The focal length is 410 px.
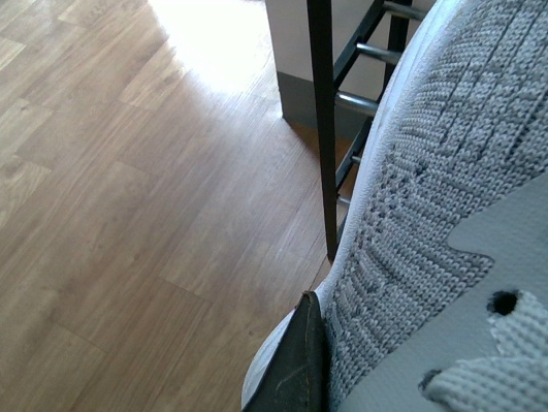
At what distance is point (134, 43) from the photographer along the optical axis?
107.8cm

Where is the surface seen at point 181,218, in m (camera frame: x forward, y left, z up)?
(0.784, 0.175, -0.024)

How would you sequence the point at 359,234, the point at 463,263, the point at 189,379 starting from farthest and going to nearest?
the point at 189,379
the point at 359,234
the point at 463,263

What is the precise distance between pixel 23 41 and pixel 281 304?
103.2 centimetres

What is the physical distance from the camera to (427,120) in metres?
0.081

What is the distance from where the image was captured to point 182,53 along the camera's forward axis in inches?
40.84

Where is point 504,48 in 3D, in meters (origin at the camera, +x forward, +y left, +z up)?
(0.073, -0.041, 0.028)

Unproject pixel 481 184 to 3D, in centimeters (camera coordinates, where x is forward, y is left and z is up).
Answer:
(6.6, -3.4, 0.4)

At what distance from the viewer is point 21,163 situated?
92.1 cm

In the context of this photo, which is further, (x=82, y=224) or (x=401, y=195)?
(x=82, y=224)

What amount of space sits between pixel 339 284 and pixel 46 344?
0.754 meters

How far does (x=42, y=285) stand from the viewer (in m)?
0.753

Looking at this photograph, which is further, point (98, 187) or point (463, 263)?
point (98, 187)

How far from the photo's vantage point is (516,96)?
67 mm

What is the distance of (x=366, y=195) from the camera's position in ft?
0.287

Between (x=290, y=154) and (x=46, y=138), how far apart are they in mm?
563

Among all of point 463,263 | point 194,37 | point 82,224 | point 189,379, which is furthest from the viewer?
point 194,37

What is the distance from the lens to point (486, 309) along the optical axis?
0.062 meters

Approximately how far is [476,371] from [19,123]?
1142mm

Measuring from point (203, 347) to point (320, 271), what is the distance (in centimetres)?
22.5

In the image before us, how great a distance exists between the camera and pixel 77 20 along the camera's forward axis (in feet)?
3.798
